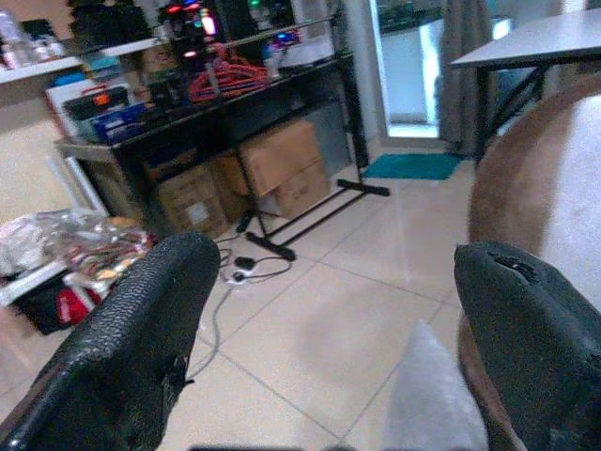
Q: Distance, pixel column 515, row 225 to pixel column 500, row 175? I need it in metres. Leave out the unit.
A: 0.092
Q: Determine the distance from pixel column 537, row 344 to pixel column 478, row 290. I need it in metres. Leave out the unit.
A: 0.021
Q: Tell me the distance from the camera to pixel column 490, row 368. I need it in metres. Leave out the unit.
A: 0.088
